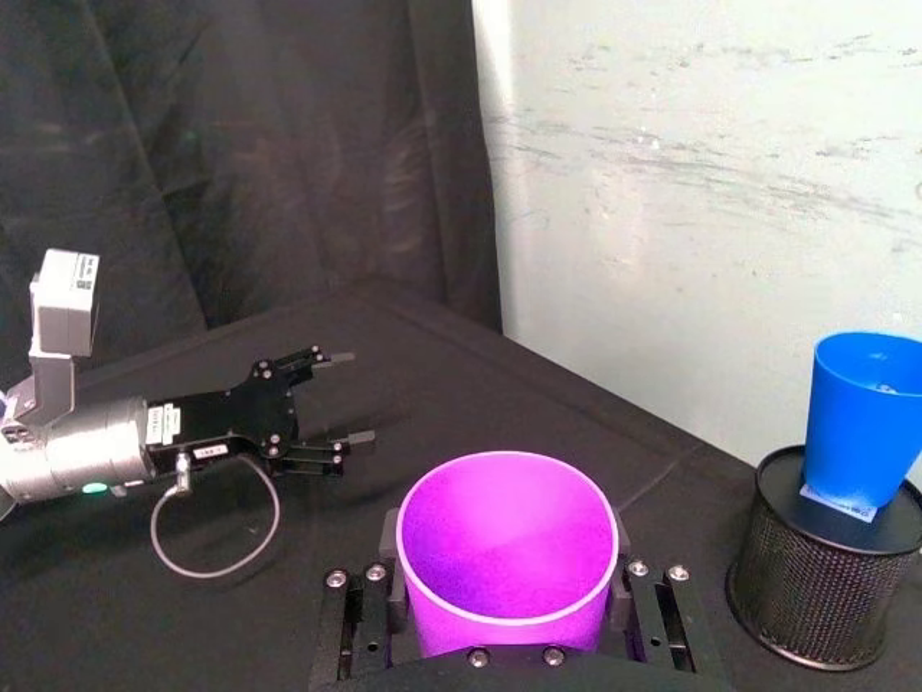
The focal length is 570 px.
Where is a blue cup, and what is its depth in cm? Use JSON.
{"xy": [866, 392], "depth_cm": 26.7}
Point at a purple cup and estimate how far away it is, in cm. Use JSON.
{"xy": [507, 534], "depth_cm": 16.8}
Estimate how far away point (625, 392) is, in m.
0.969
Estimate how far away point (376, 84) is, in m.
0.790
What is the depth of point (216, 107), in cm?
72.1
